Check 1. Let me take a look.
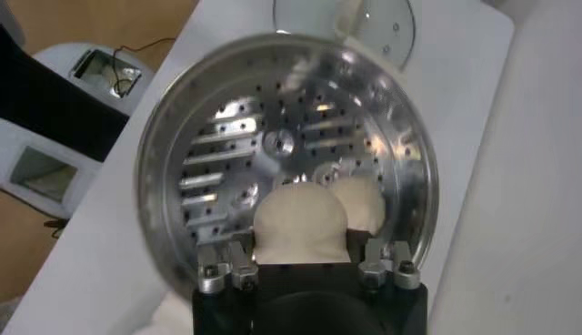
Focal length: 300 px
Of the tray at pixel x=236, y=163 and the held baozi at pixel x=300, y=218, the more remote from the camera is the tray.
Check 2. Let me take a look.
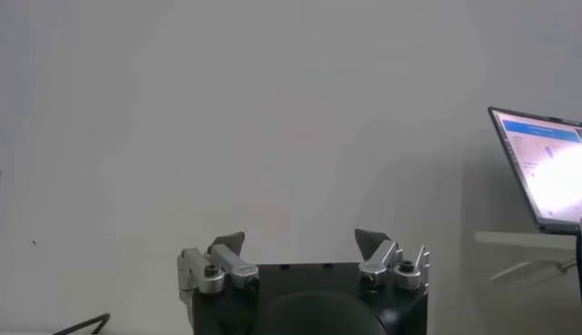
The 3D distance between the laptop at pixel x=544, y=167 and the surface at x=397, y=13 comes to 15.9 inches.
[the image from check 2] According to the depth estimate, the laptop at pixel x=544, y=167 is 19.6 inches from the camera.
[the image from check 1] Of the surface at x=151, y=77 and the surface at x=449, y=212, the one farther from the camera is the surface at x=151, y=77.
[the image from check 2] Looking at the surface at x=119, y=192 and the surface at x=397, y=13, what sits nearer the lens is the surface at x=119, y=192.
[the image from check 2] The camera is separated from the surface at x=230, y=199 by 20.7 inches.
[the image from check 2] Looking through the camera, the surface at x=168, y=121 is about 20.9 inches away.
